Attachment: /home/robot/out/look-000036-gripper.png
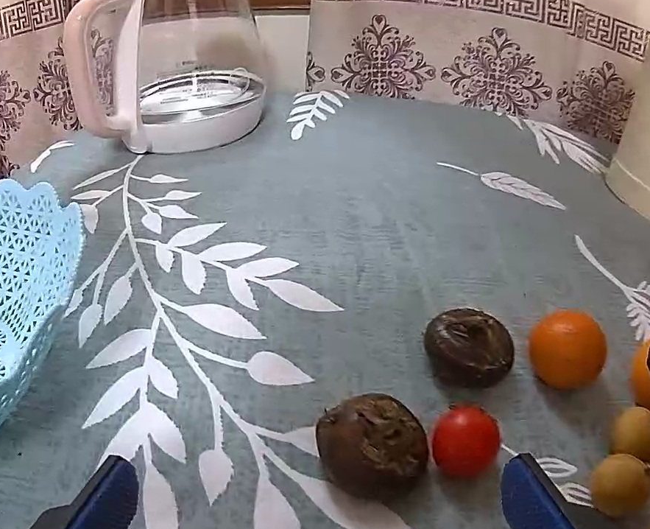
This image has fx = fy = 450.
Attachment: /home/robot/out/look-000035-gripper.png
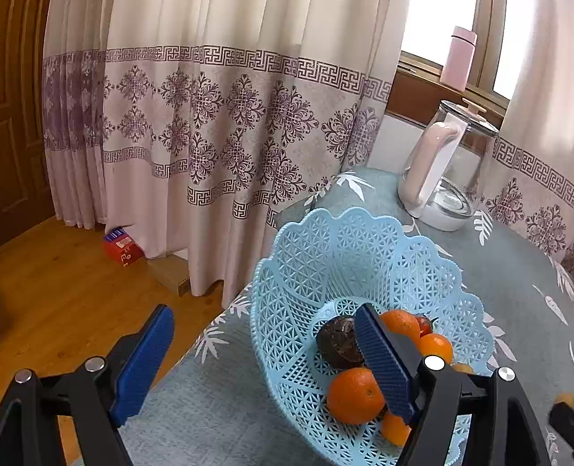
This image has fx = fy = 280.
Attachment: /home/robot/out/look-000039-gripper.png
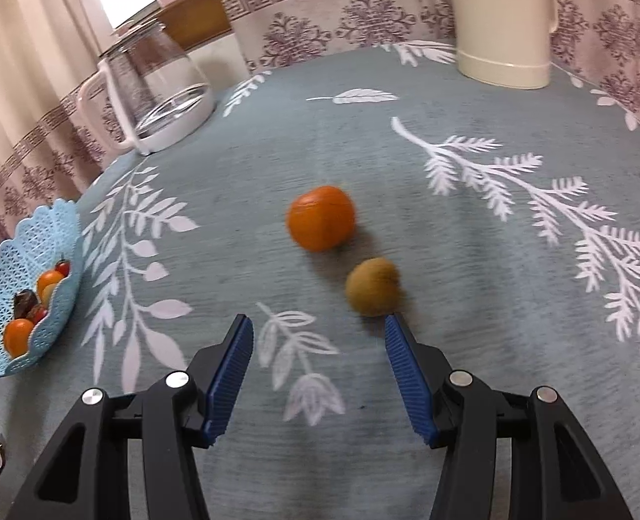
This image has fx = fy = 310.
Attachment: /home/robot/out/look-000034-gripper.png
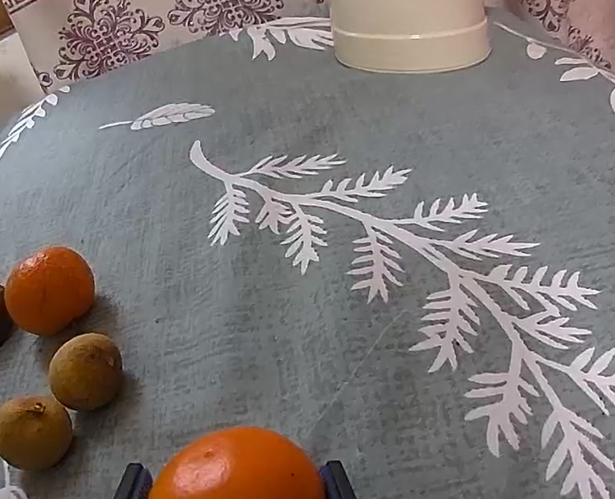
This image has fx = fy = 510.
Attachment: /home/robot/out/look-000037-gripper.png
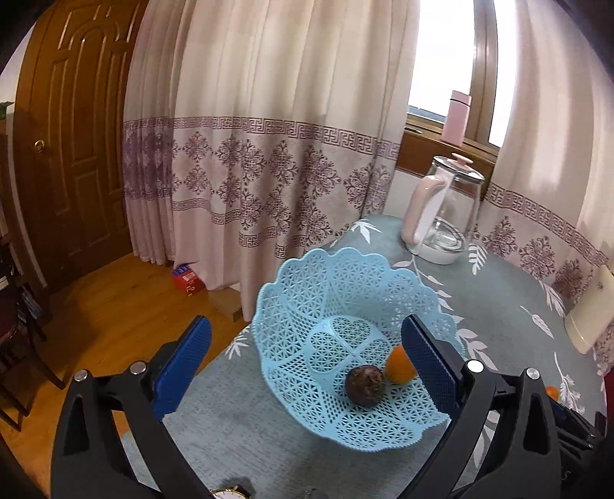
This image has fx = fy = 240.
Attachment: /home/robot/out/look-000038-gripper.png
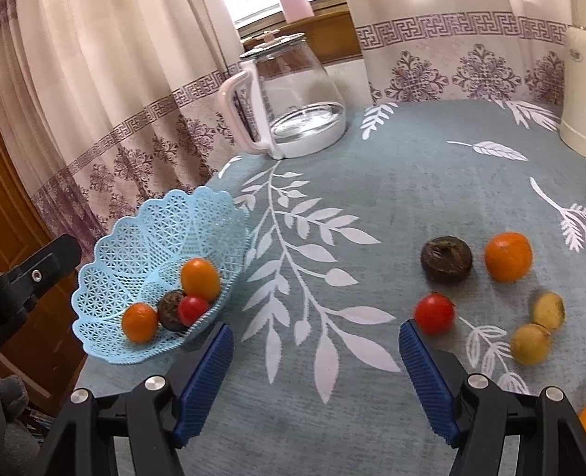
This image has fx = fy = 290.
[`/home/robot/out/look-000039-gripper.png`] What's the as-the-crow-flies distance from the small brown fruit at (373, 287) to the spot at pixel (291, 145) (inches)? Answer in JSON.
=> {"estimate_in": 7.2}
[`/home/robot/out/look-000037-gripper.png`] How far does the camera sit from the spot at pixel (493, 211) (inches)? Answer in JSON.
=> {"estimate_in": 17.6}
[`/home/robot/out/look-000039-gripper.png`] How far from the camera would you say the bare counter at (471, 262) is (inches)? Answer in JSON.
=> {"estimate_in": 5.8}
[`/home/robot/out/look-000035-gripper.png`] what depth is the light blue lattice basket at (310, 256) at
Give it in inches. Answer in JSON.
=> {"estimate_in": 8.7}
